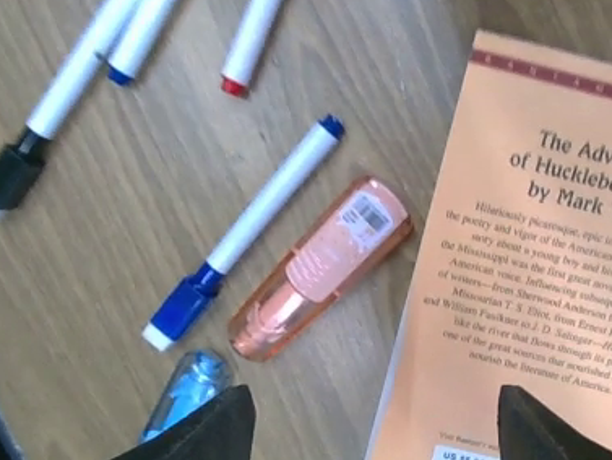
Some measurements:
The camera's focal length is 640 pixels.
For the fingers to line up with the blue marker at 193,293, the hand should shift 7.1 centimeters to the left.
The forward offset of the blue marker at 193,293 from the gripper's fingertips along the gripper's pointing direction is 8.2 centimeters.
